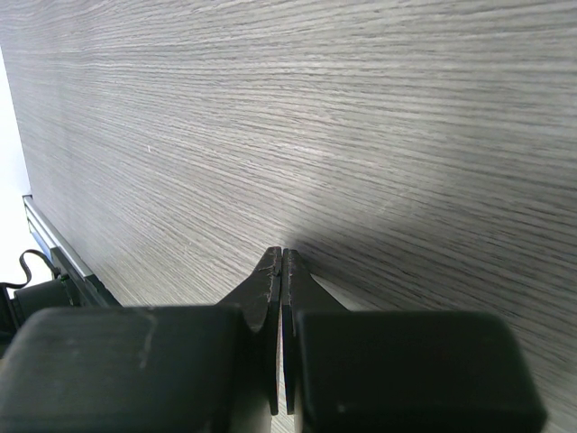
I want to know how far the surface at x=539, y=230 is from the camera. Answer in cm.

8.6 cm

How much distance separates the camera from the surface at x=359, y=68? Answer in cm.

11.1 cm

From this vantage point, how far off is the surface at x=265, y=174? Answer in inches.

6.1 in

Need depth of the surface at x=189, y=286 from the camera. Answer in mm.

230 mm

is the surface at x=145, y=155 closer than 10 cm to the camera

no

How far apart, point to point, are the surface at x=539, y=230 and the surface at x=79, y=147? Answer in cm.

37.2 cm

